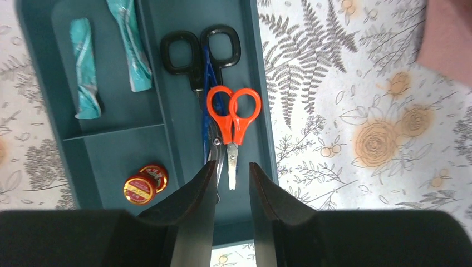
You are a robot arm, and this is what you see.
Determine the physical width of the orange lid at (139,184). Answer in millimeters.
26
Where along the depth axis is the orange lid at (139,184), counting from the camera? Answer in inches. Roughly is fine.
7
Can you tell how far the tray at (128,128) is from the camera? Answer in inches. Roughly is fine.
7
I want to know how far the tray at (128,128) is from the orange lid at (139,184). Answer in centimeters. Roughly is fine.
5
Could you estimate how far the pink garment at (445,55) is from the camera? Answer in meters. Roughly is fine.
0.20
